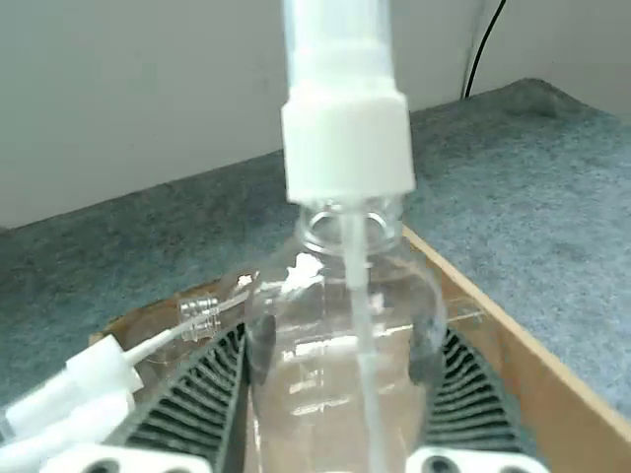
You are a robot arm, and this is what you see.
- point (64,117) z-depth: 31.6 centimetres.
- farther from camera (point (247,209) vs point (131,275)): Point (247,209).
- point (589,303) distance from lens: 23.3 centimetres.
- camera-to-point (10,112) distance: 30.0 centimetres.
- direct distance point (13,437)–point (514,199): 29.8 centimetres.
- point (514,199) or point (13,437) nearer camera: Point (13,437).
